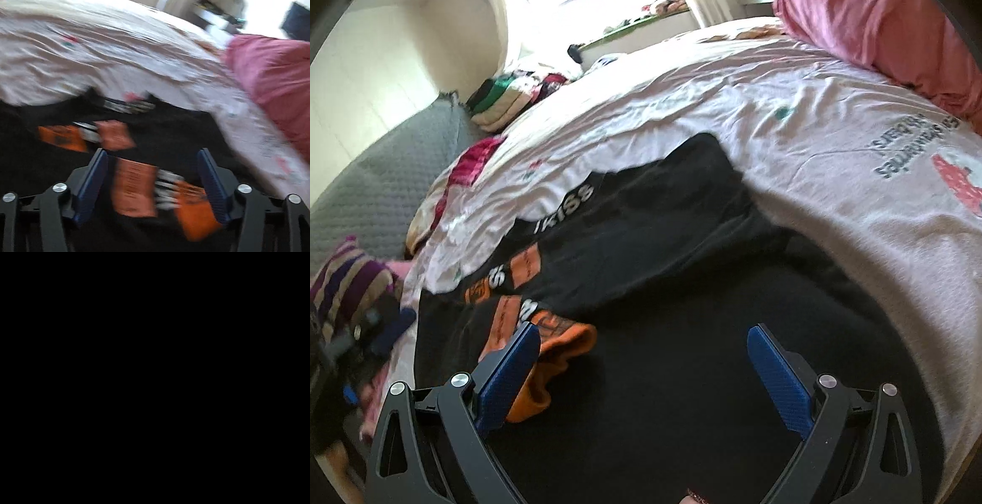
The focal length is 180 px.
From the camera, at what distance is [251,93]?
0.69m

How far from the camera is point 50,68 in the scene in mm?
304

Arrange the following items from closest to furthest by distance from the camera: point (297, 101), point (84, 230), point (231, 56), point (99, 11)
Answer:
point (84, 230)
point (297, 101)
point (99, 11)
point (231, 56)

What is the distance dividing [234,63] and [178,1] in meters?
2.36

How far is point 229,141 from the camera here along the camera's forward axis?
388 mm

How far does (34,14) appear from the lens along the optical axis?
0.42 metres

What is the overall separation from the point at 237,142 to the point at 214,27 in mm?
2536

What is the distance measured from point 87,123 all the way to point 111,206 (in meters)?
0.13

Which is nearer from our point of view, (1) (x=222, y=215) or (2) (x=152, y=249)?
(1) (x=222, y=215)

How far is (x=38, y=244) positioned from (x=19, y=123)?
0.14m

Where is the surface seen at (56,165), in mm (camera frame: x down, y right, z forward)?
(45, -106, 174)

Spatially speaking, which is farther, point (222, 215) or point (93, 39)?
point (93, 39)

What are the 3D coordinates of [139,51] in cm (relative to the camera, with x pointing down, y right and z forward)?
(-23.5, -4.8, 54.5)

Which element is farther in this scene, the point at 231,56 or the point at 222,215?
the point at 231,56

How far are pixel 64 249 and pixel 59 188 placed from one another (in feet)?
0.11

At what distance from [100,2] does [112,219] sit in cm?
117.4

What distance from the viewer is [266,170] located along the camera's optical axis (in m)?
0.36

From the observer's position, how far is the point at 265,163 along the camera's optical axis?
15.21 inches

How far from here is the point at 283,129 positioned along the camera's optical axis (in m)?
0.59

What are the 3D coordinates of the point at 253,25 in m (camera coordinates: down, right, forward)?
(-1.480, 1.522, 2.175)

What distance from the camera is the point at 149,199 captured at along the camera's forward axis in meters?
0.20

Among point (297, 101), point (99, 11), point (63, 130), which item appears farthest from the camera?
point (99, 11)

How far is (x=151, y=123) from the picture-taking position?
321 millimetres
